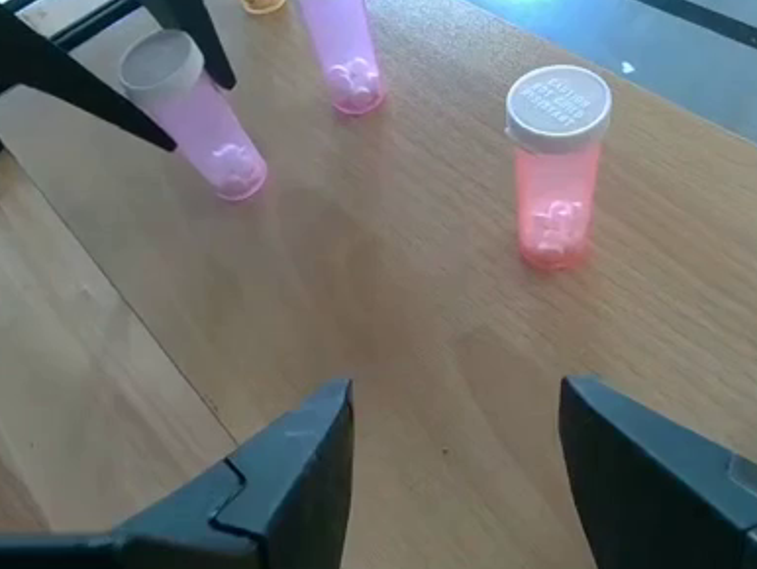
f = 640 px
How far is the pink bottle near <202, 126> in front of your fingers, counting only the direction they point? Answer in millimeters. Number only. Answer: 129
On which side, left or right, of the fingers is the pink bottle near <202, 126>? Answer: left
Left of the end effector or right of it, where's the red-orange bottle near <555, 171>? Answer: right
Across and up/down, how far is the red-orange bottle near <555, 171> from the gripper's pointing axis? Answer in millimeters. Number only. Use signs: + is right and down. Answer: 29, -26
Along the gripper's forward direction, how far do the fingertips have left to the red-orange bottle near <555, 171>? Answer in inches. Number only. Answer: 2.9
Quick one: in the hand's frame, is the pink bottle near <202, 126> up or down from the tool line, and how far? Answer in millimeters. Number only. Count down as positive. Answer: -32
